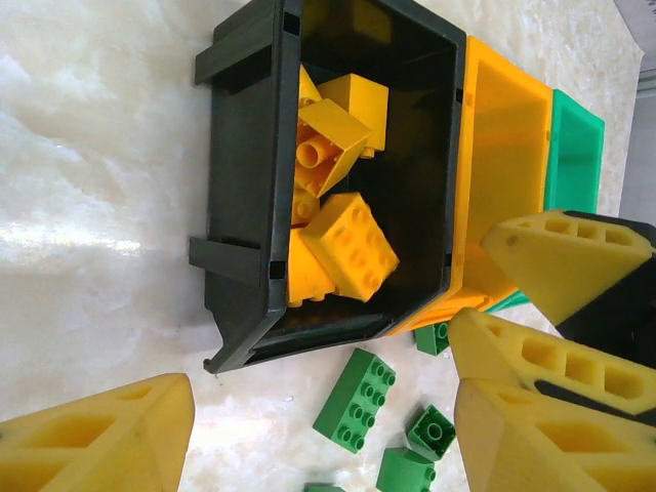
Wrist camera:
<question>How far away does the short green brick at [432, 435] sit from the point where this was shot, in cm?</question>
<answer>34.6</answer>
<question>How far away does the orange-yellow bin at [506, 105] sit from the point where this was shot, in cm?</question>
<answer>29.2</answer>
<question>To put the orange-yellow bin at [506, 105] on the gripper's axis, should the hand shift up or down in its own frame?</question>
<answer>up</answer>
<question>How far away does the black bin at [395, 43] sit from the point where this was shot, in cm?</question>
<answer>21.1</answer>
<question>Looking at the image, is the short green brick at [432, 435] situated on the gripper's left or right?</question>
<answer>right</answer>
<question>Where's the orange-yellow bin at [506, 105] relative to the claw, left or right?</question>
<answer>right</answer>
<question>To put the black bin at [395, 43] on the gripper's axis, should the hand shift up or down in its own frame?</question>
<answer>up</answer>
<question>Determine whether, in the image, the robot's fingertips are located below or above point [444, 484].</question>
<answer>Above.</answer>
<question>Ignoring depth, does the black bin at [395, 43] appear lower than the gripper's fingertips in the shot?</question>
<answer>No.</answer>
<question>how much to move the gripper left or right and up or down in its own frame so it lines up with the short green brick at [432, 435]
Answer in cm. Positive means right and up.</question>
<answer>(9.4, -22.4)</answer>
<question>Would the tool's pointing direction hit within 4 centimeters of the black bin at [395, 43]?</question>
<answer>No.</answer>
